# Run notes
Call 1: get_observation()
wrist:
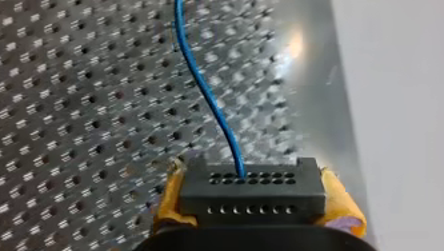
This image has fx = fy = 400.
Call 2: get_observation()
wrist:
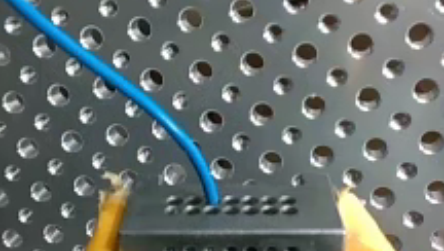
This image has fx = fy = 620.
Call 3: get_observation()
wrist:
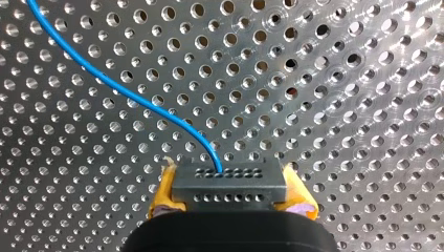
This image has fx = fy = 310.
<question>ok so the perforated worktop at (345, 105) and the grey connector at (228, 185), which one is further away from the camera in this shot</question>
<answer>The perforated worktop</answer>
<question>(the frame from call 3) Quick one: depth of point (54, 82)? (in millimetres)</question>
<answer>About 250 millimetres</answer>
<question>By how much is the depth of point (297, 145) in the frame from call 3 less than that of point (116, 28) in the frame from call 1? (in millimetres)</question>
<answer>88 millimetres</answer>
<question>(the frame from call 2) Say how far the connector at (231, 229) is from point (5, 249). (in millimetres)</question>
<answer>About 189 millimetres</answer>
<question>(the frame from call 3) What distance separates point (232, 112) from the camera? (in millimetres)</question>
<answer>About 237 millimetres</answer>
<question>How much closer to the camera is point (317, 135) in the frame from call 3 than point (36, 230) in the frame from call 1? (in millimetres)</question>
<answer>77 millimetres</answer>
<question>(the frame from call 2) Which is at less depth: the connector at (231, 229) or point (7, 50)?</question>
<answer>The connector at (231, 229)</answer>
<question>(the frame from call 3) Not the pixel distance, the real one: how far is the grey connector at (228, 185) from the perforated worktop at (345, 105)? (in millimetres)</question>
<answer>About 140 millimetres</answer>
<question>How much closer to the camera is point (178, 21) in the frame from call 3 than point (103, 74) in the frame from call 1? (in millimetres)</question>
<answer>111 millimetres</answer>
